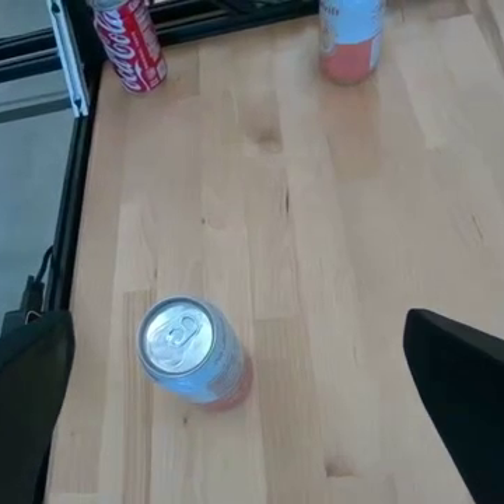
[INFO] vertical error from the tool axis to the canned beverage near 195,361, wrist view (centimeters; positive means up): -11.2
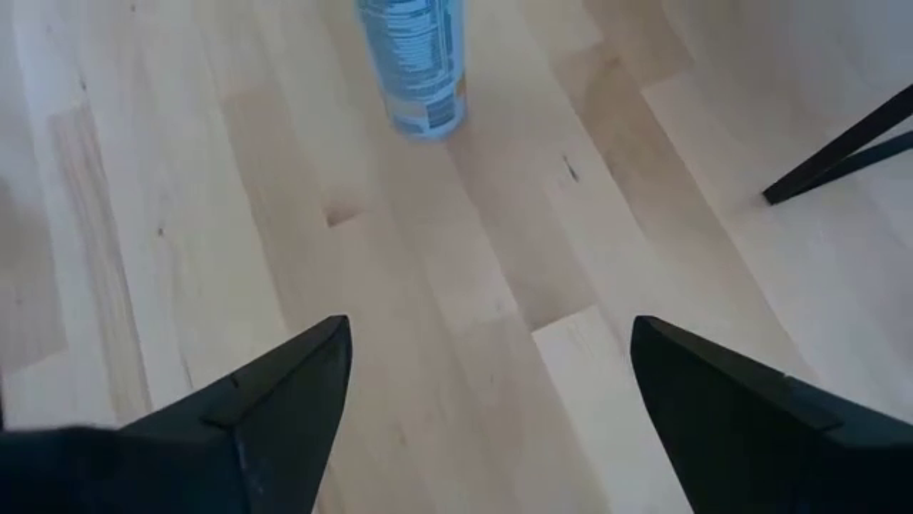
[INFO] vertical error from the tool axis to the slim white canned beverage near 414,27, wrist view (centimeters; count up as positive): 8.0
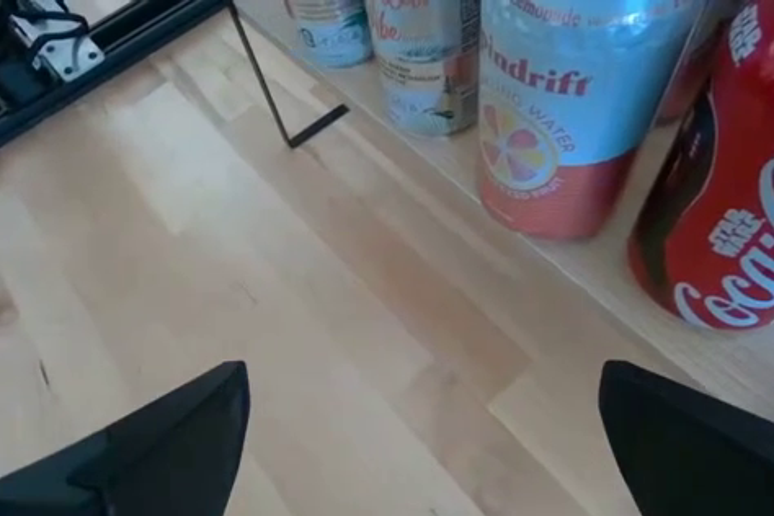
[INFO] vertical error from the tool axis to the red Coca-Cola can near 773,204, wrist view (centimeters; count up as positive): 2.8
